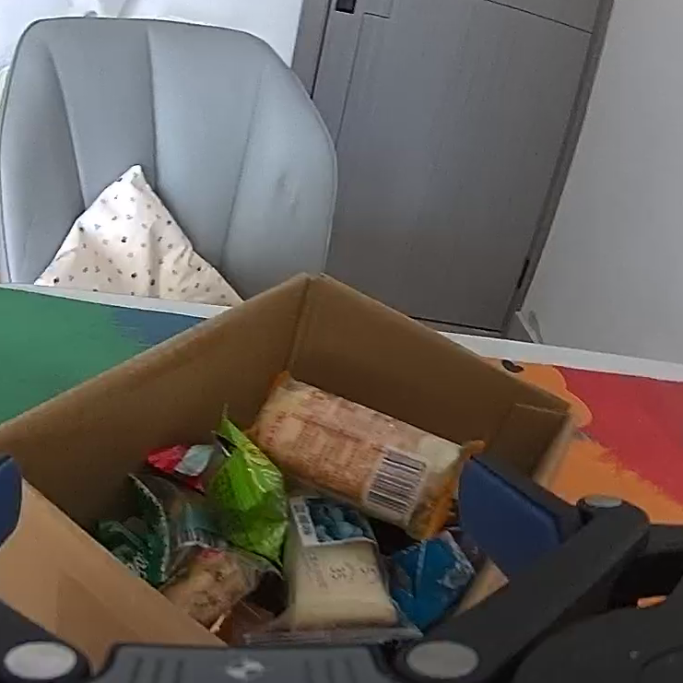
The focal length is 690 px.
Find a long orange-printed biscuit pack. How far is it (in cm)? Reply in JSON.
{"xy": [357, 455], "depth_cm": 25.0}
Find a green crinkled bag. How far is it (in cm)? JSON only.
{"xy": [248, 492], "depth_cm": 23.3}
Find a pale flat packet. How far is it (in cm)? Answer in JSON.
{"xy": [338, 580], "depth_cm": 22.9}
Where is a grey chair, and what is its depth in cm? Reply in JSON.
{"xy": [179, 160], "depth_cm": 85.7}
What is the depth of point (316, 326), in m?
0.341
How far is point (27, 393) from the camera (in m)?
0.374
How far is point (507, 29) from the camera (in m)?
1.635
